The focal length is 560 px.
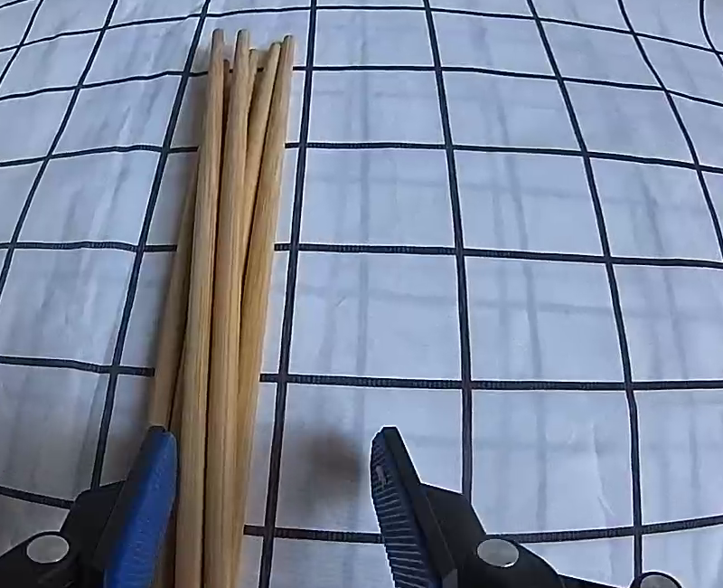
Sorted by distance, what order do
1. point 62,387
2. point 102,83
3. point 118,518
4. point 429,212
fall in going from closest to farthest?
1. point 118,518
2. point 62,387
3. point 429,212
4. point 102,83

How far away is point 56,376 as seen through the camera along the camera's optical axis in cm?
13.6

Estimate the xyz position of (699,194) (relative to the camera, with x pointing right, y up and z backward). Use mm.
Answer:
(119, 35, -166)

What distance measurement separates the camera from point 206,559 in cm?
11.2

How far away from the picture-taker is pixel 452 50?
0.640 ft

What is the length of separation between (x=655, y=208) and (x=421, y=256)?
0.271 ft

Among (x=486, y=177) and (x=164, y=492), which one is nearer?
(x=164, y=492)

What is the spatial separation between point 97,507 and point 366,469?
6.5 cm

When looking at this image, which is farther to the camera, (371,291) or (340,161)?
(340,161)

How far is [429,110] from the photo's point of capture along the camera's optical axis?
7.09 inches

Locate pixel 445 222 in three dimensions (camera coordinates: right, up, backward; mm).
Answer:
(24, 20, -160)

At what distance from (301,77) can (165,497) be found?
149 millimetres

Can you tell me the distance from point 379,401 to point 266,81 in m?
0.12

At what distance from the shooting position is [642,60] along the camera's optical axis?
0.20 metres

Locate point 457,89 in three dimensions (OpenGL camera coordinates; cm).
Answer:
(3.6, 7.2, -18.5)

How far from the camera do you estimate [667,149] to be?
0.17 m

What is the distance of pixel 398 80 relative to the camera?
0.613 feet

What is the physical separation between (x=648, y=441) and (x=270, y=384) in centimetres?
10.2

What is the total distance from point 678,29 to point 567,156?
0.392 feet

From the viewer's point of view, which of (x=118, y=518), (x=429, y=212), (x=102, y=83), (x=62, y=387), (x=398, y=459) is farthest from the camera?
(x=102, y=83)

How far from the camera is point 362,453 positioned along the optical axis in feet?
0.43

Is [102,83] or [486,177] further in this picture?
[102,83]

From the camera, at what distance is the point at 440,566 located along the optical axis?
2.98 inches
